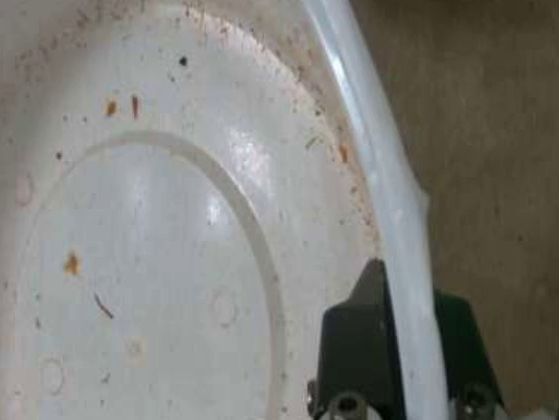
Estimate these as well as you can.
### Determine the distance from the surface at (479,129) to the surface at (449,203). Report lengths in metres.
They're about 0.094 metres apart.

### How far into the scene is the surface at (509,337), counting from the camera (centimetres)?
The camera is 67.5 centimetres from the surface at (509,337).

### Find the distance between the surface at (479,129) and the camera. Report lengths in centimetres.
70.0 centimetres or so.

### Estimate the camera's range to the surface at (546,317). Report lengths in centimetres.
Depth: 64.9 centimetres.

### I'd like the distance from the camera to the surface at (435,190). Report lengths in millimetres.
Roughly 733 millimetres from the viewpoint.

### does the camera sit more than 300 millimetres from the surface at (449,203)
Yes

